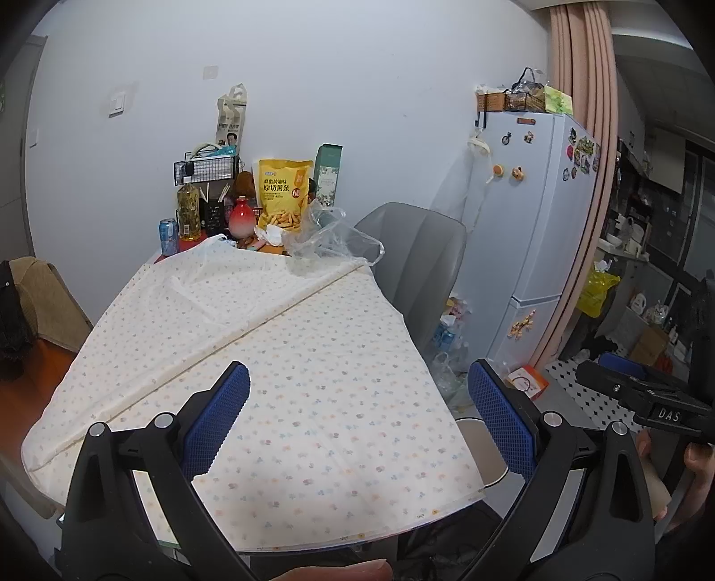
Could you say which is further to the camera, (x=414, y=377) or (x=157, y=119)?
(x=157, y=119)

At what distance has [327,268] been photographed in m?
0.734

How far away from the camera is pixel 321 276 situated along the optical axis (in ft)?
2.243

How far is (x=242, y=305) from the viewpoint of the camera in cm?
54.7

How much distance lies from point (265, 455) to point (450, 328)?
3.730ft

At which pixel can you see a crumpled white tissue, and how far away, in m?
(271, 235), 0.902 m

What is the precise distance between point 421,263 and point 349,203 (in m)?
0.486

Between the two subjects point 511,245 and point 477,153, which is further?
point 477,153

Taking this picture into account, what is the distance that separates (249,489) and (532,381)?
1541 millimetres

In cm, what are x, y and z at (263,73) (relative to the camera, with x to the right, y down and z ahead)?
(-38.9, -88.6, 84.2)

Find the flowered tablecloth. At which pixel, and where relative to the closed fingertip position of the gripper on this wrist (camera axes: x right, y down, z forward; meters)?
(277, 358), offset (-0.132, 0.085, 0.302)

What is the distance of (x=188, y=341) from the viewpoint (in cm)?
41.8

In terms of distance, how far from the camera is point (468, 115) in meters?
1.146

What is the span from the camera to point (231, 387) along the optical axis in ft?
0.307

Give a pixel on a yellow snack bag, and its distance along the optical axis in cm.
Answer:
[283, 197], 91.6 cm

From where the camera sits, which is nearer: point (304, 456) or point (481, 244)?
point (304, 456)

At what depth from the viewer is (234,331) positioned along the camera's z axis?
44.9 cm

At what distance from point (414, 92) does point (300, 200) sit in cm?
77.4

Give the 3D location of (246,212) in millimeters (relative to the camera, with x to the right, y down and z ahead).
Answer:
(-385, -255, 879)

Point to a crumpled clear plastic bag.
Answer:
[333, 239]

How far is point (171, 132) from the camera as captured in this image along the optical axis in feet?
2.747
